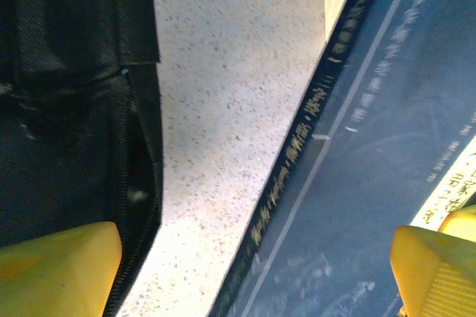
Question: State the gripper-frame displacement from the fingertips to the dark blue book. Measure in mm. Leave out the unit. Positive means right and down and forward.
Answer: [+48, -20, +27]

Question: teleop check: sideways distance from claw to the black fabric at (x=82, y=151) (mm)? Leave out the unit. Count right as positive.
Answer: -82

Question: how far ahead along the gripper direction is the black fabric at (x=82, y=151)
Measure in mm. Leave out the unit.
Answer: 54

